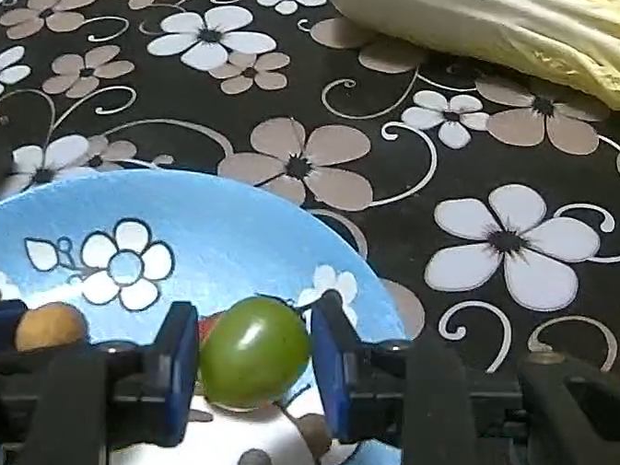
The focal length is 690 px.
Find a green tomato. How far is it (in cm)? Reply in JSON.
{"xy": [253, 354], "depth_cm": 13.3}
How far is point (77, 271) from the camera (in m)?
0.271
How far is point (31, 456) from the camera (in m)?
0.065
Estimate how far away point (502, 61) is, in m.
0.345
